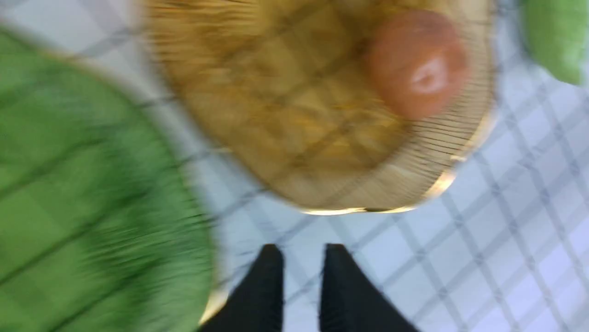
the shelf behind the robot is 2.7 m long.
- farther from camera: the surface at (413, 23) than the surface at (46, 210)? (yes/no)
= Yes
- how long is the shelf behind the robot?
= 2.7 m
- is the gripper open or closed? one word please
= open
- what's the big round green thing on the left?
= a green plate
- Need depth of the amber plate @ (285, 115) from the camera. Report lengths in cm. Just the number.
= 29.3
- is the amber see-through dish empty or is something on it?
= something's on it
